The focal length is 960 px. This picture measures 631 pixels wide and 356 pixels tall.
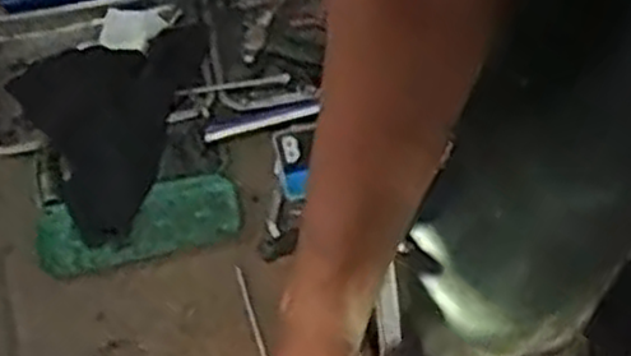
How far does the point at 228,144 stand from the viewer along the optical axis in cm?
145.1

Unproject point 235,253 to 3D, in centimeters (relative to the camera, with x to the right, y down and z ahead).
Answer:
(-11.7, 11.0, 142.7)

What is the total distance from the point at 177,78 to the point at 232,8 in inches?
5.74

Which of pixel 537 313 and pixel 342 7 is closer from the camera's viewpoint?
pixel 342 7

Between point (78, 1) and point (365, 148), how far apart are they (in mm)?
1135

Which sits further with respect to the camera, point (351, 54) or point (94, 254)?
point (94, 254)

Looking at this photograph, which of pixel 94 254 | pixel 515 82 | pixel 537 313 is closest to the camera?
pixel 515 82

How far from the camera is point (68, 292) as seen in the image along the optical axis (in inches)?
54.36

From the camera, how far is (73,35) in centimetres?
156.7

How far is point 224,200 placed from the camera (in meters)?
1.48

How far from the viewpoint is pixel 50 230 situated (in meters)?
1.40

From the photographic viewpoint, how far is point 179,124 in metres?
1.50

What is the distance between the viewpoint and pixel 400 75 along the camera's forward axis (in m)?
0.52

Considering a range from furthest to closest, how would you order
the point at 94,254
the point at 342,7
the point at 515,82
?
the point at 94,254 > the point at 515,82 > the point at 342,7

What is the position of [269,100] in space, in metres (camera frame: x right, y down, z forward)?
(-0.070, -0.121, 1.499)

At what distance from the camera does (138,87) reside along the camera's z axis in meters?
1.50

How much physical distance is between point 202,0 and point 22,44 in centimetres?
28.5

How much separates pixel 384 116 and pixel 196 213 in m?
0.95

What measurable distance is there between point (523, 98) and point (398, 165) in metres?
0.10

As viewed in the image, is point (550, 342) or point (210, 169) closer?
point (550, 342)

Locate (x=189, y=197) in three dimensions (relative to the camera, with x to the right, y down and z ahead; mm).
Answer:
(-189, 28, 1465)

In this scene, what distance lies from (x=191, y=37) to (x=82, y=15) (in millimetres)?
182

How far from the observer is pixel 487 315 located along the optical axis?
2.244 feet
